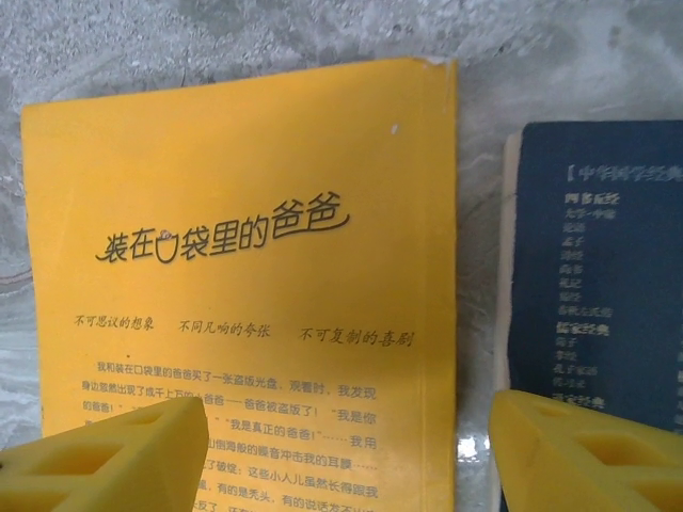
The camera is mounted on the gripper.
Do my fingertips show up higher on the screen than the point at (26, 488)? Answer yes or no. yes
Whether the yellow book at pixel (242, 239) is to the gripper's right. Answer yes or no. no
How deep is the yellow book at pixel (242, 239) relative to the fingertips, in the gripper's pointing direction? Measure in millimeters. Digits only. 44
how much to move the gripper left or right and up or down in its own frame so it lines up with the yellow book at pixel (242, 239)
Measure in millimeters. left by 30, then up by 24
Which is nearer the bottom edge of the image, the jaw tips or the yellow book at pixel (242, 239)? the jaw tips
